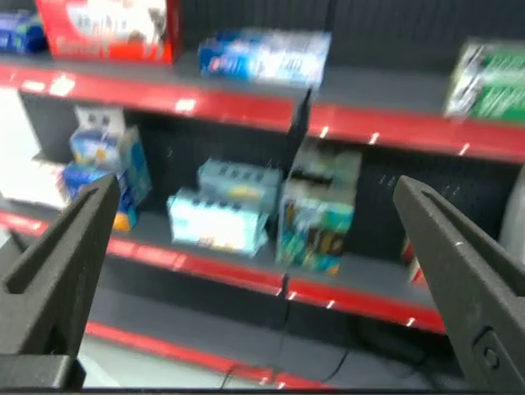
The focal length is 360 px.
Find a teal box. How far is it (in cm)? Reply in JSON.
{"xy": [316, 207], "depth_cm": 66.7}
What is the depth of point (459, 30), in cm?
64.9
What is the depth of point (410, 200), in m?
0.117
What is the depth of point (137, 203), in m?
0.931
